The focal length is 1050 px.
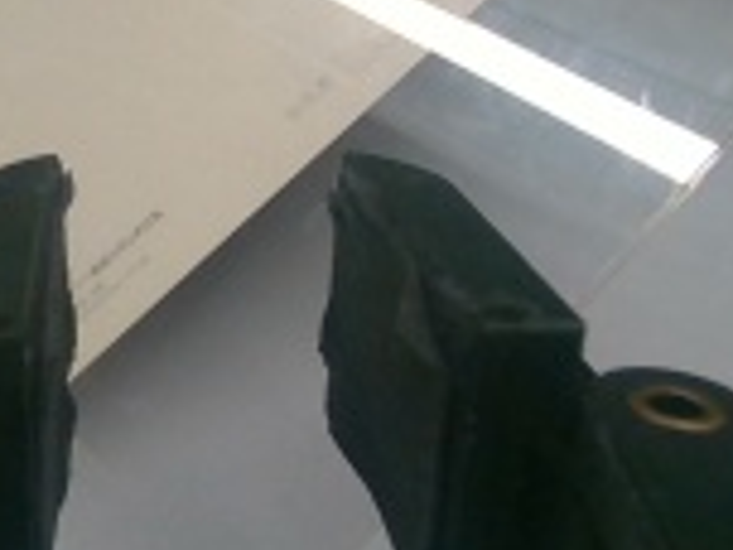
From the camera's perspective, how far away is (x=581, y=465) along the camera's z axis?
0.075 metres

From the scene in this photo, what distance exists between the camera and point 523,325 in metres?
0.077

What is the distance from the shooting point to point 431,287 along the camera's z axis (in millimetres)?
83

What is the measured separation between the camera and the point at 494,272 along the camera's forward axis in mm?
84

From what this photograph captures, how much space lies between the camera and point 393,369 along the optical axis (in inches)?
3.50

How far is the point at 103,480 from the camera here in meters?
0.232

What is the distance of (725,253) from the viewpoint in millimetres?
306

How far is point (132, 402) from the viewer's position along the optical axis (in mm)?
247
